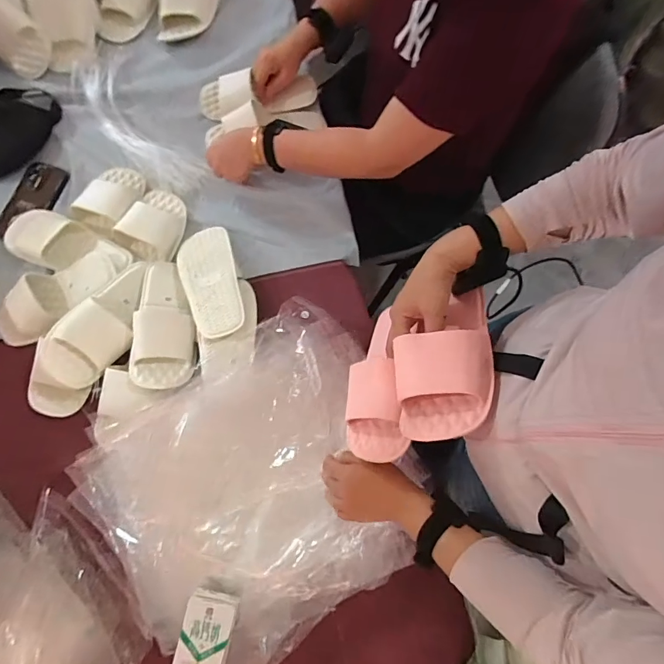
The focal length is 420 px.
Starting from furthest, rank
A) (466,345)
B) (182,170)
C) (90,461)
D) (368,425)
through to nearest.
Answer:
(182,170), (90,461), (368,425), (466,345)

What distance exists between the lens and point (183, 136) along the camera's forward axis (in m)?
0.792

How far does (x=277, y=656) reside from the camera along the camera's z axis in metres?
0.562

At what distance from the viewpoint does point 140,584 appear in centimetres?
58.2

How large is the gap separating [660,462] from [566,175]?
0.302 meters

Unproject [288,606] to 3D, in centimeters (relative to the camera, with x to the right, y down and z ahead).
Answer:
(-5.9, 37.8, 57.4)

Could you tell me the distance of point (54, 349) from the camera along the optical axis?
62.3 centimetres

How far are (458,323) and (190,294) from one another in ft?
1.389

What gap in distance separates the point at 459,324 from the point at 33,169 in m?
0.811

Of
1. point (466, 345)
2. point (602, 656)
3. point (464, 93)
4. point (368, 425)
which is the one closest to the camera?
point (602, 656)

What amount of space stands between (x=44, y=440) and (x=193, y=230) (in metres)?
0.412

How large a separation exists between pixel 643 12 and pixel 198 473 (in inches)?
60.77

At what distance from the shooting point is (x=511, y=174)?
87.5cm

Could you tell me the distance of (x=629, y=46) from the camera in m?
1.147

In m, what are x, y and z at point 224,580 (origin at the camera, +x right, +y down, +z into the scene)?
(-0.150, 0.348, 0.585)

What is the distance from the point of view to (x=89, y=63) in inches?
32.69

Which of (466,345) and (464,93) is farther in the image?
(464,93)

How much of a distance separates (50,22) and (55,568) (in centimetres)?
95.7

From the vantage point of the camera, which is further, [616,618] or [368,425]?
[368,425]

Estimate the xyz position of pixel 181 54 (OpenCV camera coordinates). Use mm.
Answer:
(-300, -553, 830)

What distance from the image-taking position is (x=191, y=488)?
1.982 ft

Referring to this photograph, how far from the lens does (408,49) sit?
591 millimetres
